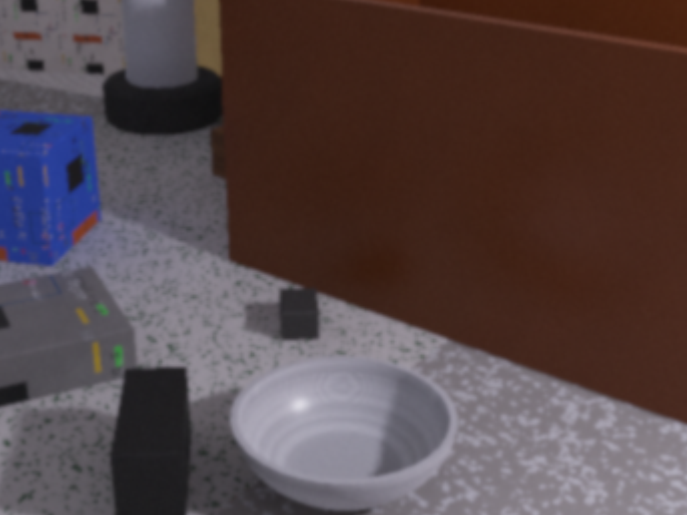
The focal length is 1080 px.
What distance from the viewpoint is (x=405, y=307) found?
22.89 inches

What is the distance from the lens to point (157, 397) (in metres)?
0.45

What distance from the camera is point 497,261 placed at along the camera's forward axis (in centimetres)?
53.5

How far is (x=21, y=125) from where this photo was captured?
0.66 meters

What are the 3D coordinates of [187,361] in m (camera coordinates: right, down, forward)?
(-0.079, 0.053, 0.548)

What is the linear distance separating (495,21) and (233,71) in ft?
0.55

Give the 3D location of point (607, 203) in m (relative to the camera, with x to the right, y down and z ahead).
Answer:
(0.118, -0.024, 0.488)

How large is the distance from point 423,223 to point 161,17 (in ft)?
1.25

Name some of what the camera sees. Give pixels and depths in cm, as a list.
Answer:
- block [299,315]: 56.1 cm
- bowl [343,429]: 48.8 cm
- box [47,335]: 51.6 cm

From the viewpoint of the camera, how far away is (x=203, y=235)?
688 millimetres

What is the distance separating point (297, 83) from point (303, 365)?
164 mm

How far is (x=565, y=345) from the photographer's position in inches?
20.79

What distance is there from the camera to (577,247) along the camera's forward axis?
505 millimetres

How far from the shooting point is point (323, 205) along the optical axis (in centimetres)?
59.2
